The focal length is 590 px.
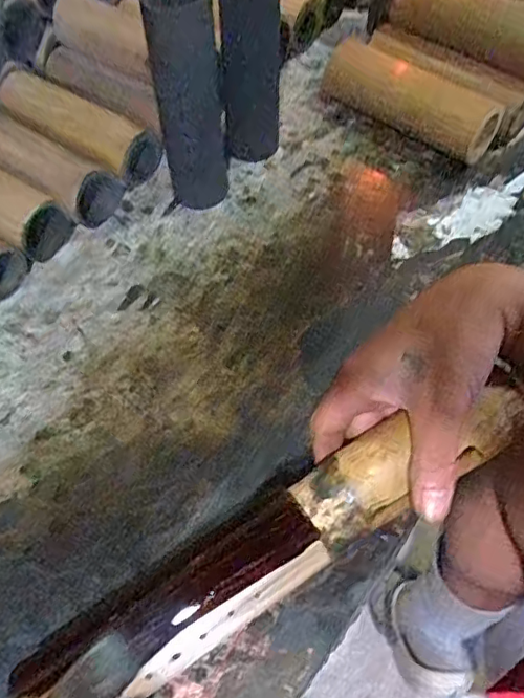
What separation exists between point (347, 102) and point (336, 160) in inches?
3.03

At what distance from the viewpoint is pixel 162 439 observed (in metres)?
0.43

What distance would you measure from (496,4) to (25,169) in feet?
1.50

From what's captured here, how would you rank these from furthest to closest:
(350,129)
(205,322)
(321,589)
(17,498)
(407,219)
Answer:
(350,129) → (407,219) → (205,322) → (17,498) → (321,589)

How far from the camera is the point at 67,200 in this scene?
52.4 cm

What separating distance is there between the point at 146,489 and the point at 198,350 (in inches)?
4.85

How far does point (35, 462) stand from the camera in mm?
416

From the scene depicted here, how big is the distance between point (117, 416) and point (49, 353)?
0.292 ft

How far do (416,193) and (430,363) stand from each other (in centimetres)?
30.2

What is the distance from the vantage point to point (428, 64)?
0.59m

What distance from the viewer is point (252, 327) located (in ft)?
1.59

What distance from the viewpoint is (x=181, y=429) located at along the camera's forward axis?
431mm

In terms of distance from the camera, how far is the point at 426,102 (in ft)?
1.94

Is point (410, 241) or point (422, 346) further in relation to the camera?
point (410, 241)

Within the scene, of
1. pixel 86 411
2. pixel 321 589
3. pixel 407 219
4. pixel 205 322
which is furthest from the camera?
pixel 407 219

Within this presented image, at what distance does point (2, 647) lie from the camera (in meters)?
0.34

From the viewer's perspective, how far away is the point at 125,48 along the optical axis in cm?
57.4

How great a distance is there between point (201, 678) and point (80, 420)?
0.20m

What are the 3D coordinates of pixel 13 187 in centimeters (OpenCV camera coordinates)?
(-21.8, -14.0, 52.1)

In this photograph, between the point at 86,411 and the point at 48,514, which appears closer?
the point at 48,514

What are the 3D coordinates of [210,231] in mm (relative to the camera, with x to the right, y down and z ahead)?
(-48, -108, 553)

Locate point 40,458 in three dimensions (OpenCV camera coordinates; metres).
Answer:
(-0.162, 0.080, 0.418)

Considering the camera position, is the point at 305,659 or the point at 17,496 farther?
the point at 17,496
